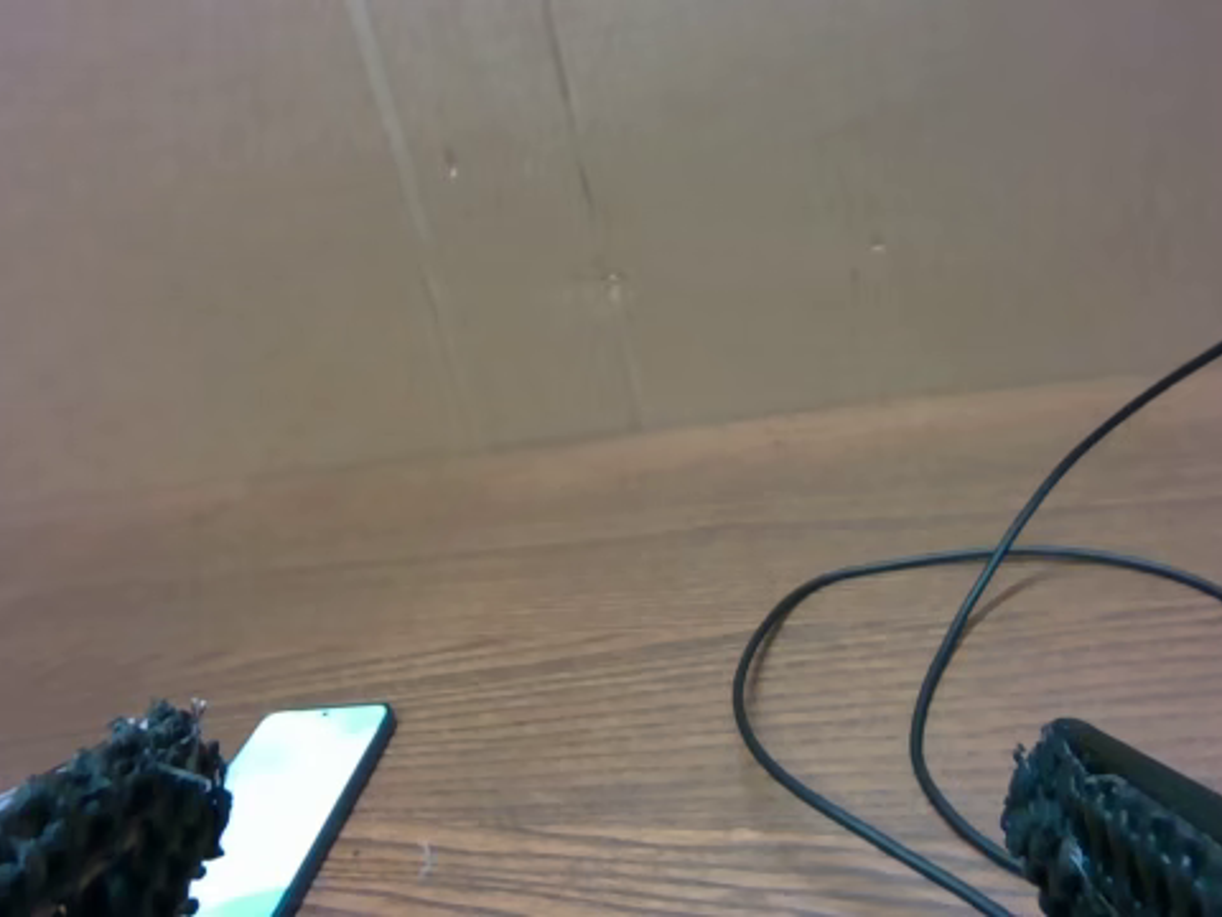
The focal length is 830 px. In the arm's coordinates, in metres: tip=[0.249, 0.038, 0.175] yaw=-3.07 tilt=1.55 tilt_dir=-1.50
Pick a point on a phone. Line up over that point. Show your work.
Phone: pixel (304, 762)
Where the gripper would land: below the picture
Offset right in the picture: about -0.199 m
Offset up in the picture: about 0.210 m
Picture right, in the arm's axes = (cos(yaw), sin(yaw)) = (cos(-3.07), sin(-3.07)) = (-0.997, -0.072)
Picture up, in the arm's axes = (-sin(yaw), cos(yaw)) = (0.072, -0.997)
Move = offset right * picture right + offset up * picture up = -0.199 * (-0.997, -0.072) + 0.210 * (0.072, -0.997) = (0.214, -0.195) m
Target = tip + move = (0.249, 0.038) + (0.214, -0.195) = (0.463, -0.157) m
Length of the move = sqrt(0.214^2 + (-0.195)^2) = 0.290 m
Lined up before the move (within 0.02 m)? 0.290 >= 0.02, so no
